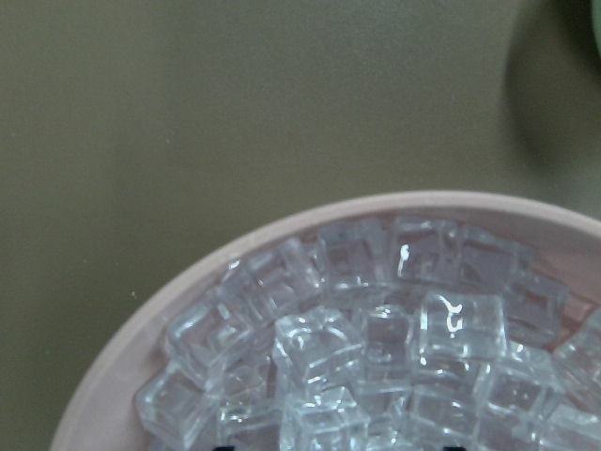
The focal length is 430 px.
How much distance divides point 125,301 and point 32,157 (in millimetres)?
77

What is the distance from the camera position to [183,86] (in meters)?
0.190

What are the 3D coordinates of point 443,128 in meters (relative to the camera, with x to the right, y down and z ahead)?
(0.063, -0.043, 0.193)

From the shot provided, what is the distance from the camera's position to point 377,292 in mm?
147

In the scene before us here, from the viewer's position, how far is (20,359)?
208 millimetres

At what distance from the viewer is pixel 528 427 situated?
0.469ft

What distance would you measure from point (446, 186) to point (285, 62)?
0.090 metres

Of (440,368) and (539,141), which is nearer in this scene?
(440,368)

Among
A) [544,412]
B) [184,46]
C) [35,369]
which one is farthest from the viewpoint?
[35,369]

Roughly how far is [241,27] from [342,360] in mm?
142

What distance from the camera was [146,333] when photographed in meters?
0.112

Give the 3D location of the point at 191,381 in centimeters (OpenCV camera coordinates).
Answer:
(-3.7, 5.2, 14.4)

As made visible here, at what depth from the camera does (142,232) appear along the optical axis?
0.199 meters

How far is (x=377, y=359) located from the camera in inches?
5.85

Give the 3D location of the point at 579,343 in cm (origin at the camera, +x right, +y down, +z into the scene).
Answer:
(9.2, 3.9, 14.3)

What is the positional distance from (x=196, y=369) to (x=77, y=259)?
9.6 cm

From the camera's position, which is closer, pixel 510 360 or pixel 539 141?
pixel 510 360

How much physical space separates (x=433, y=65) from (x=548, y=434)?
0.485 feet

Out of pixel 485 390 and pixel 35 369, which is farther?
pixel 35 369

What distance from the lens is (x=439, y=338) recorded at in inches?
5.76

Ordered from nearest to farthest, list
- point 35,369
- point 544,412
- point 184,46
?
point 544,412 → point 184,46 → point 35,369

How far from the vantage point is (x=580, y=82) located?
19.0cm

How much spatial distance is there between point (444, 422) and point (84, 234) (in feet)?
0.554
